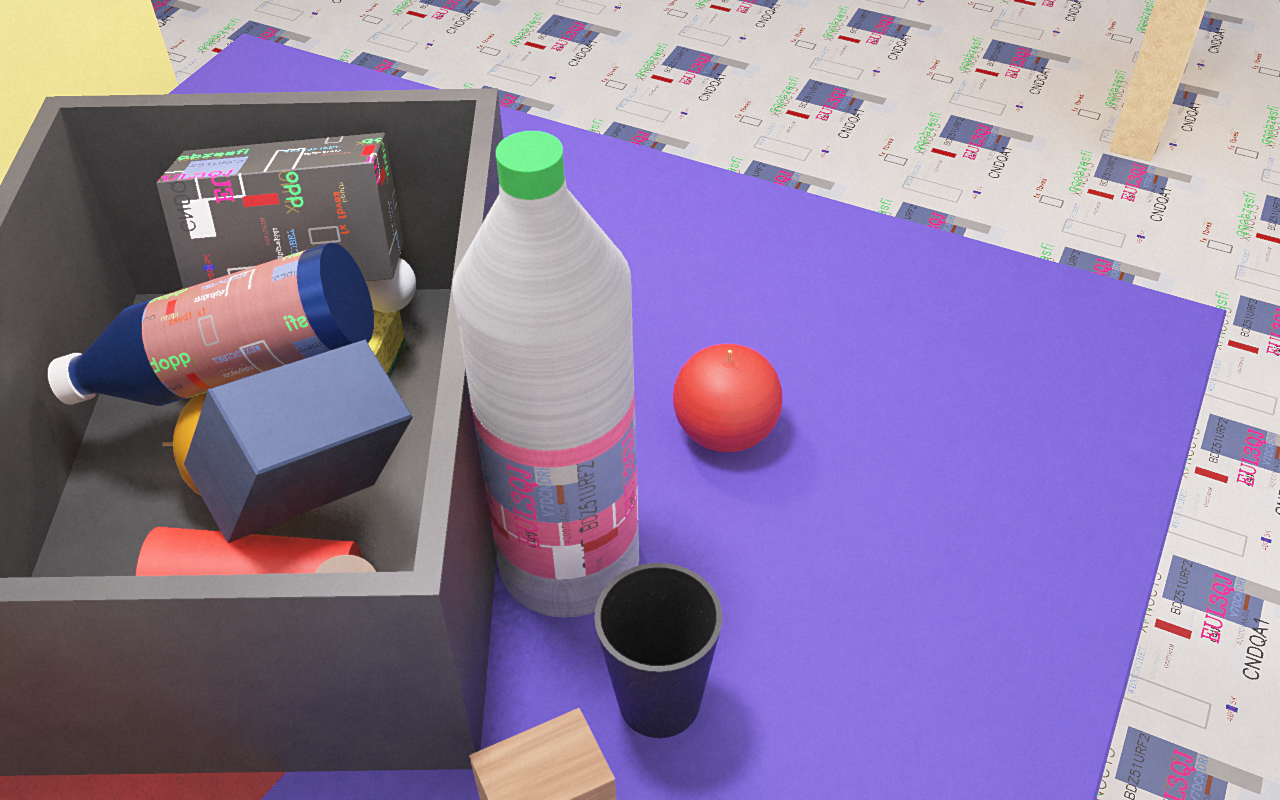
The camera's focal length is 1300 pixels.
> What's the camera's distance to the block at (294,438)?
0.697 metres
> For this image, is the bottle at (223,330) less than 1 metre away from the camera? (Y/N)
Y
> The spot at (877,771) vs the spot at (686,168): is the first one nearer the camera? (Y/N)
Y
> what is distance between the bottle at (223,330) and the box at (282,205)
0.102 metres
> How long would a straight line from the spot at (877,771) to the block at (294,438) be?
0.364 metres
